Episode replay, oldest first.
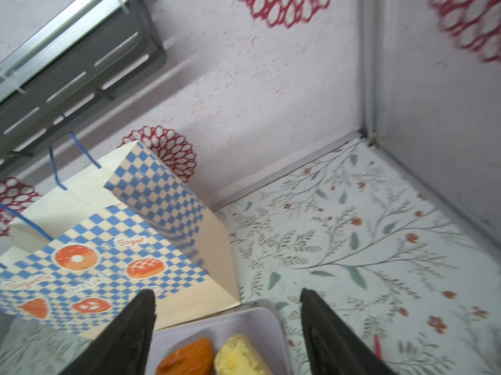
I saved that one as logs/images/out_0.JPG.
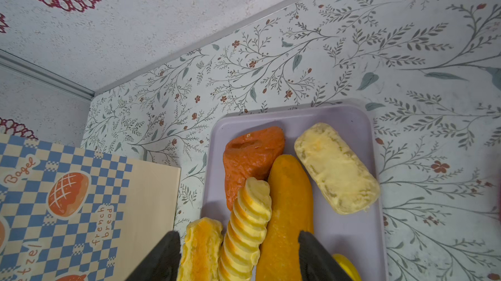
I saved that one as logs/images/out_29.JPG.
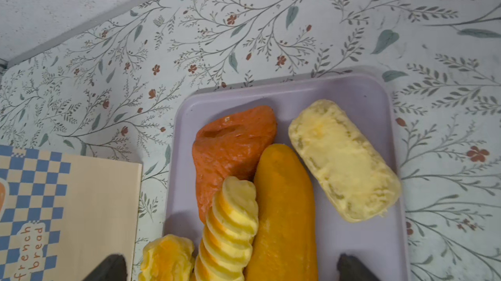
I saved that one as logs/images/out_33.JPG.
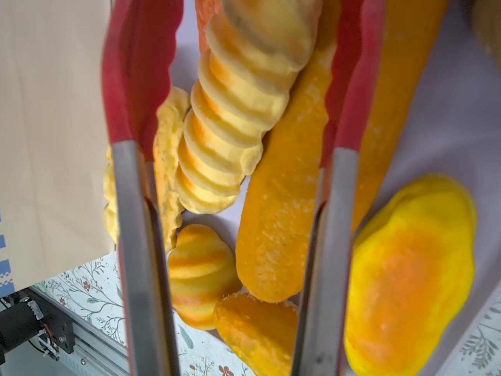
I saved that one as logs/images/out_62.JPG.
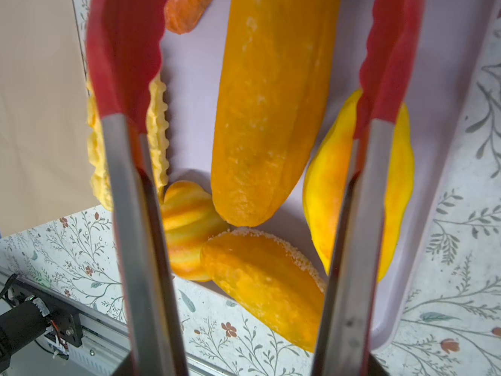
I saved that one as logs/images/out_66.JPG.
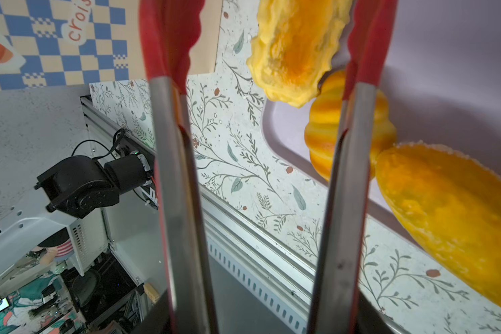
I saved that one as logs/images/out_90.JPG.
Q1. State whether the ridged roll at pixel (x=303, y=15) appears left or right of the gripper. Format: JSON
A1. {"answer": "right"}

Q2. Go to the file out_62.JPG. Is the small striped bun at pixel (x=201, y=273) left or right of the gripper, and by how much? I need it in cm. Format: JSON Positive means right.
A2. {"right_cm": -2.6}

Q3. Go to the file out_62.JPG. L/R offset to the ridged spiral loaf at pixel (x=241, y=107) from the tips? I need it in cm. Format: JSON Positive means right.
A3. {"right_cm": 0.4}

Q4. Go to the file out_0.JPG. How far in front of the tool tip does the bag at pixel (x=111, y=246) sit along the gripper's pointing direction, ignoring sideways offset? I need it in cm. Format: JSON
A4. {"answer_cm": 13.0}

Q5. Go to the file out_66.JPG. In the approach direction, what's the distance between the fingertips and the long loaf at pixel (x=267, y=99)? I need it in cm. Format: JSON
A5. {"answer_cm": 8.6}

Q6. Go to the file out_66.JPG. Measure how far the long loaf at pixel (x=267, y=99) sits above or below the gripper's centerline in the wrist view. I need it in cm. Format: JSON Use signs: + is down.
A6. {"down_cm": -6.2}

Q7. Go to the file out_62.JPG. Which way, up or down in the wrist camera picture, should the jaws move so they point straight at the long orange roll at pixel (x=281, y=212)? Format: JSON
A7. {"answer": "up"}

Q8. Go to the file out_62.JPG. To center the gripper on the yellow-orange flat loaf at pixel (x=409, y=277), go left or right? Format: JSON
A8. {"answer": "right"}

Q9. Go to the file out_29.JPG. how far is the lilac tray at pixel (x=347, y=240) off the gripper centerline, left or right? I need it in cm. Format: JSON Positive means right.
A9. {"right_cm": 14.0}

